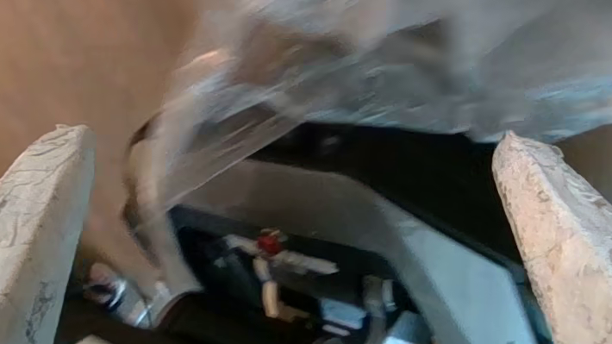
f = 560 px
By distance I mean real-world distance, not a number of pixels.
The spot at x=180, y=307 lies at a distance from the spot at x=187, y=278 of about 0.15 meters.
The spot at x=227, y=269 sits 0.66 meters from the camera.
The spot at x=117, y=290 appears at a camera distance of 1.63 meters.
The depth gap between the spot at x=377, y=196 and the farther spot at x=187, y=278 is 0.27 meters.
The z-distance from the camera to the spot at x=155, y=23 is 0.78 meters.
